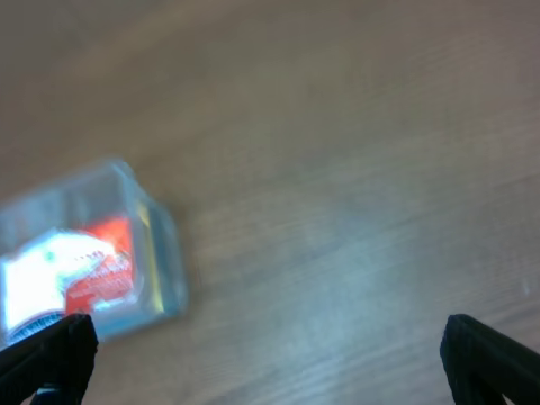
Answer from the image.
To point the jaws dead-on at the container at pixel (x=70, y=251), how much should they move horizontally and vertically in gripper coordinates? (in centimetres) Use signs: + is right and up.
[-17.9, -11.0]
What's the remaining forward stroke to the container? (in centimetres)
21.2
